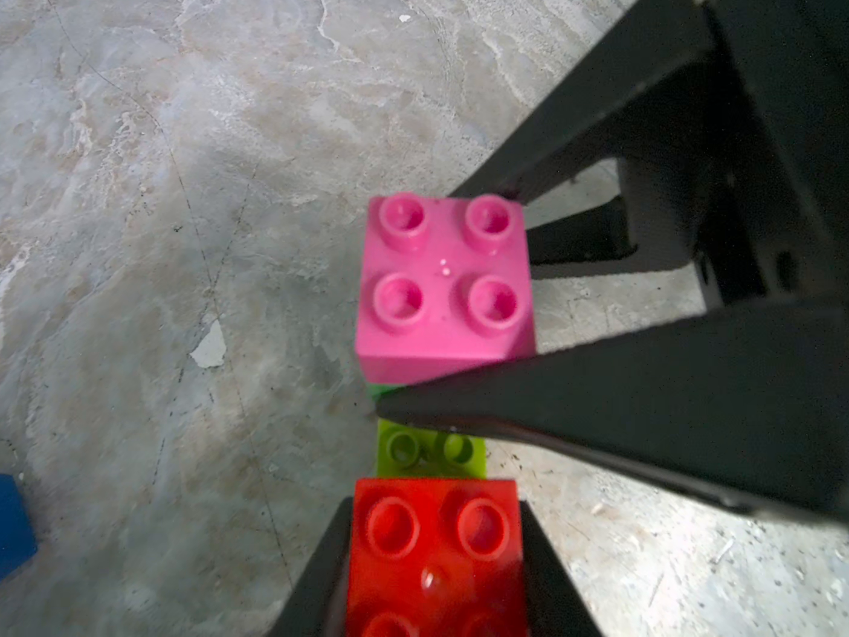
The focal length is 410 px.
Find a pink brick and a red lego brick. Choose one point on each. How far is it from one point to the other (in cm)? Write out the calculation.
Pink brick: at (447, 308), depth ~ 7.6 cm
Red lego brick: at (435, 544), depth ~ 7.8 cm
Offset across the image ~ 4.2 cm
Depth offset = 7.8 - 7.6 = 0.2 cm
Distance = sqrt(offset across the image**2 + depth offset**2) = sqrt(4.2**2 + 0.2**2) = 4.2 cm
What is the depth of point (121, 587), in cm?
14.6
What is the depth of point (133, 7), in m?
0.283
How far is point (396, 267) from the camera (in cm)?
7.8
